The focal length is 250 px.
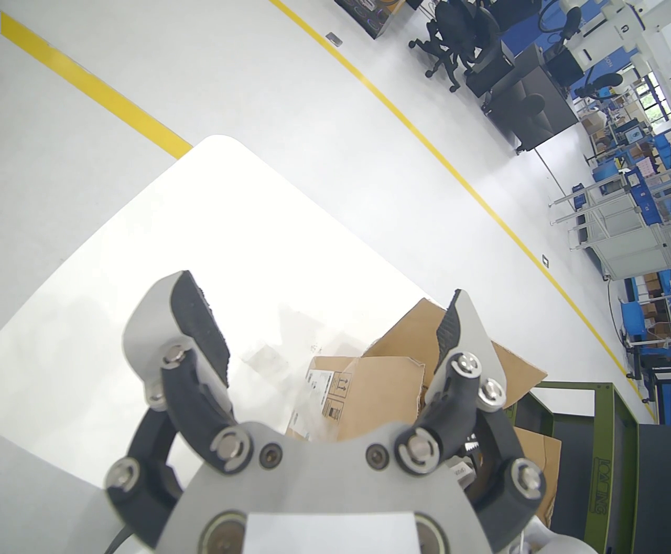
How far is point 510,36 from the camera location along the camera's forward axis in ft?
8.940

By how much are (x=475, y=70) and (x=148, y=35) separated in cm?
314.1

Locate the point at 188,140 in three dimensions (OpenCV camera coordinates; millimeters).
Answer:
(-621, -627, 1095)

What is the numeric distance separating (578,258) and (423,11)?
362.9cm

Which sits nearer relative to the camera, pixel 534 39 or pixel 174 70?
pixel 174 70

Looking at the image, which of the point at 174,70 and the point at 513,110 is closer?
the point at 174,70

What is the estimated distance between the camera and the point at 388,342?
1.067 ft

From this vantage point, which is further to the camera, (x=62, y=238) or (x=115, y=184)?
(x=115, y=184)

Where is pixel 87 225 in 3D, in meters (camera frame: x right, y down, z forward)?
(-0.860, -0.195, 0.851)

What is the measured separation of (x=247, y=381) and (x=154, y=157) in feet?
3.543

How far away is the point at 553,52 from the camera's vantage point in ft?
7.645

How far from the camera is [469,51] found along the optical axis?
2.171 meters

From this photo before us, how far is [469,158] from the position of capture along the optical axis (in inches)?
90.10

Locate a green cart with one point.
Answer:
[603, 419]

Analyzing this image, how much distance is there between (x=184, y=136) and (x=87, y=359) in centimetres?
111.7

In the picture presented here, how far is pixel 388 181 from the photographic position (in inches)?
65.67

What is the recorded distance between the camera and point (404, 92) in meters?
2.036

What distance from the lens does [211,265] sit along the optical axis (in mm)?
434
